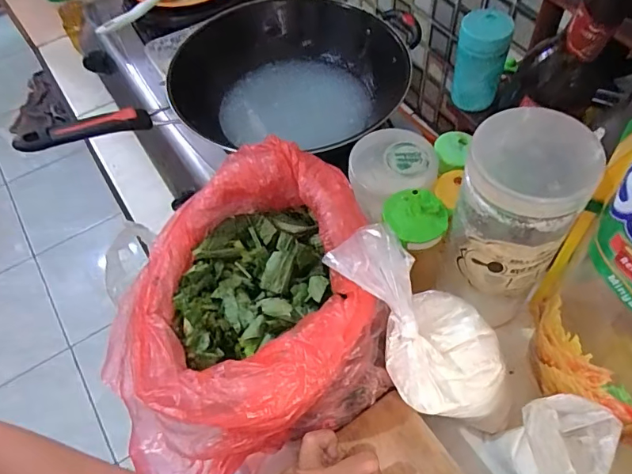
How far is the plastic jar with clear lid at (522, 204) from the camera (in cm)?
38.3
